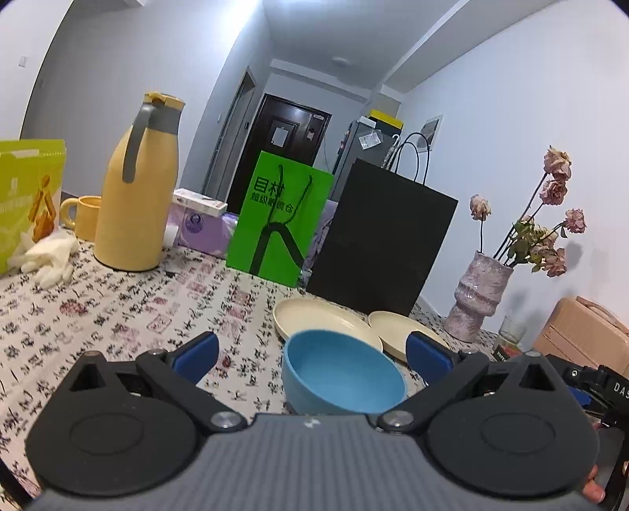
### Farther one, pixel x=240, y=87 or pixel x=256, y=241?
pixel x=240, y=87

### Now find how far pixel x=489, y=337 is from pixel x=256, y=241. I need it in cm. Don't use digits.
eighty-five centimetres

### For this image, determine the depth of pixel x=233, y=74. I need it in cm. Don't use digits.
two hundred seventy-nine centimetres

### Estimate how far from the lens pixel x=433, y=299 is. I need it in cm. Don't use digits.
one hundred sixty-four centimetres

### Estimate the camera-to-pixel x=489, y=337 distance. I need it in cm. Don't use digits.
eighty-eight centimetres

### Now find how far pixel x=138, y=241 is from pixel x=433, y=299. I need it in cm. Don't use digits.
one hundred fifty-eight centimetres

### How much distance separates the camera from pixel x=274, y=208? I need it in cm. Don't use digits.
sixty-six centimetres

